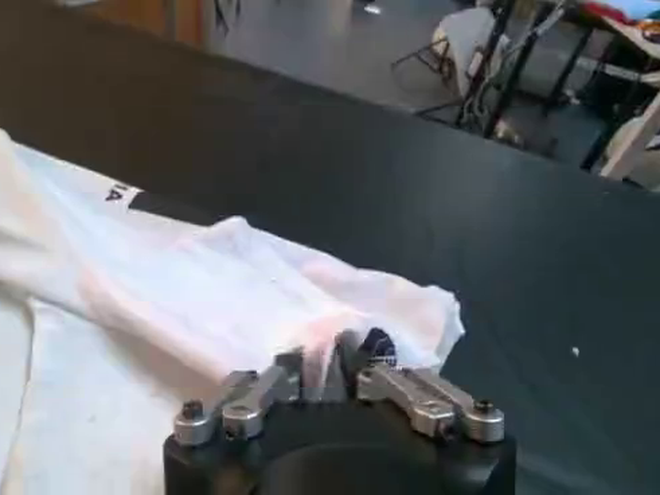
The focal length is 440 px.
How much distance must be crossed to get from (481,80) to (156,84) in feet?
6.611

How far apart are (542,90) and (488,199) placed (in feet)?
11.613

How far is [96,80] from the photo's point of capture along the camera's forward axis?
0.491 m

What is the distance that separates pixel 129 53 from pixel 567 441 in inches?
24.68

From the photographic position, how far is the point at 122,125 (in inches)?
16.85

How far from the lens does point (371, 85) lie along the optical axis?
302.3cm

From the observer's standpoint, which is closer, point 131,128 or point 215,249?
point 215,249

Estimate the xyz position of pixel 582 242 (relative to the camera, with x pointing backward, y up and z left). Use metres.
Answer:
(-0.434, 0.004, -0.242)

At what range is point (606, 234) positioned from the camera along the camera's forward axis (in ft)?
1.494

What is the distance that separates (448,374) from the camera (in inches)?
11.25

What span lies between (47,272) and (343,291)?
0.578 ft

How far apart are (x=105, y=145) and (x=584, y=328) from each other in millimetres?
437

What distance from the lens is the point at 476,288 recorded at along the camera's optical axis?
0.354 meters

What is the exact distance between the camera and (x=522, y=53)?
6.431 ft

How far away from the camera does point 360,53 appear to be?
3.525 m

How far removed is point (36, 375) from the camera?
0.200 metres

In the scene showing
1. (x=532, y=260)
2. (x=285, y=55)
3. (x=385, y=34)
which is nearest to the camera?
(x=532, y=260)

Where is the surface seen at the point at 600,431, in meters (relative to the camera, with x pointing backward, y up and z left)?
(-0.278, -0.114, -0.167)

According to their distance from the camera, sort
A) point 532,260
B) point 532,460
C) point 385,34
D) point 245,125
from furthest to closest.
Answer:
1. point 385,34
2. point 245,125
3. point 532,260
4. point 532,460

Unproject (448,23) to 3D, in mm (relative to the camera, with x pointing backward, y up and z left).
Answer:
(-3005, 1504, -790)

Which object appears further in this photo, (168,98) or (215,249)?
(168,98)

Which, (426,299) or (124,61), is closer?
(426,299)

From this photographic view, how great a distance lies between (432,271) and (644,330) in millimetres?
173
